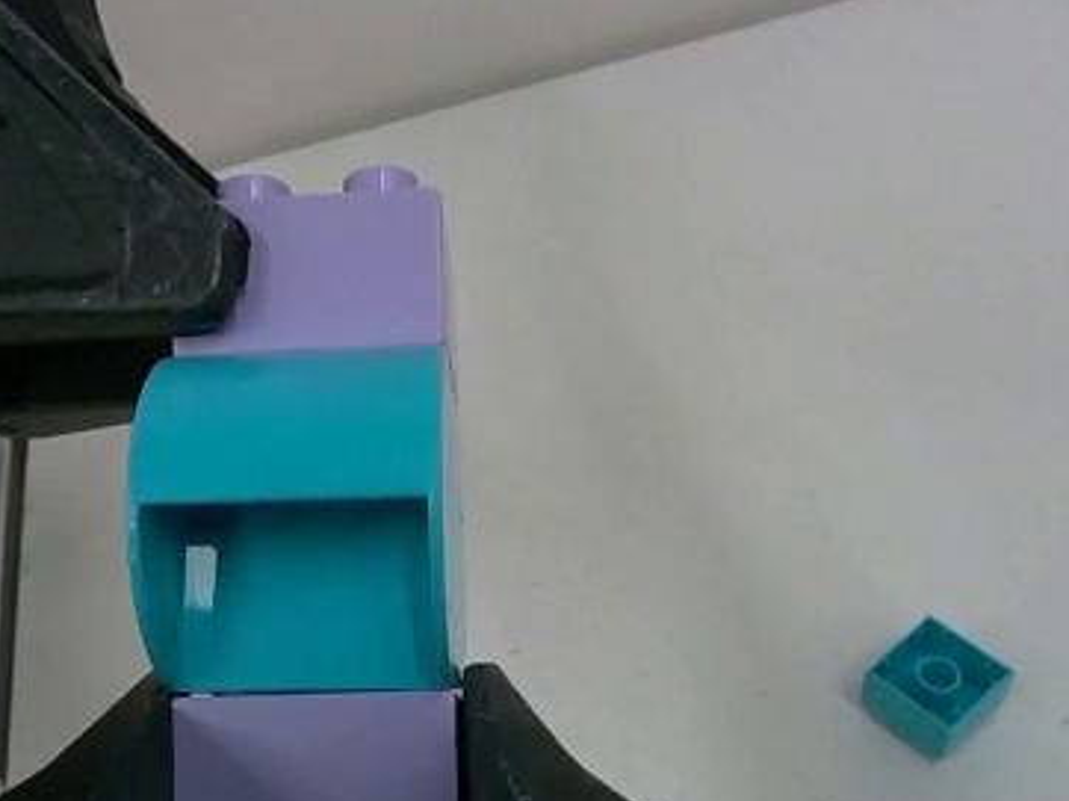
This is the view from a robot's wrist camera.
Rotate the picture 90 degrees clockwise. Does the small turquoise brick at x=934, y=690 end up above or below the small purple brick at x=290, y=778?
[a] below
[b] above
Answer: [a] below
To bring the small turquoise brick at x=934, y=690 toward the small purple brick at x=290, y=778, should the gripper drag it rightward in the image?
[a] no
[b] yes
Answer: [a] no
